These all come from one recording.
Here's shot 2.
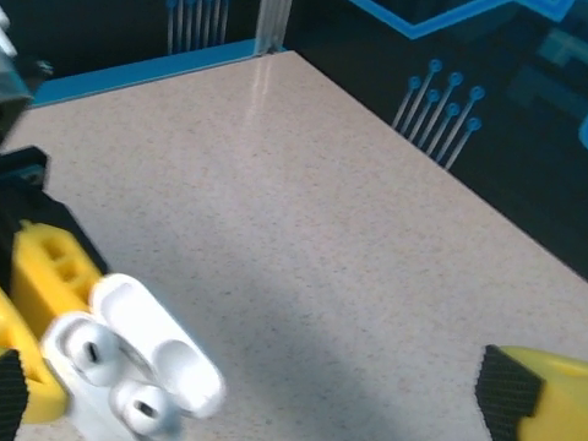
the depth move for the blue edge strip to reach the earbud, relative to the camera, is closer
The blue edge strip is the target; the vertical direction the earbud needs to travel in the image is up.
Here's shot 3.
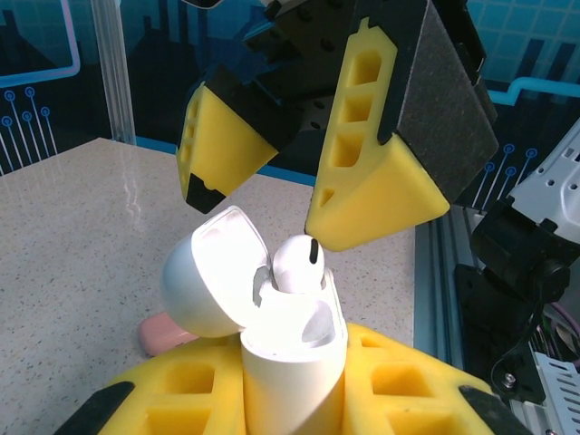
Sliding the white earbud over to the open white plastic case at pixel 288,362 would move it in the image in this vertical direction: down.
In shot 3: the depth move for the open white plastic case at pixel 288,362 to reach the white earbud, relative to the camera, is farther
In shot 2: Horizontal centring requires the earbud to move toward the right.
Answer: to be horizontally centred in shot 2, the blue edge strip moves right.
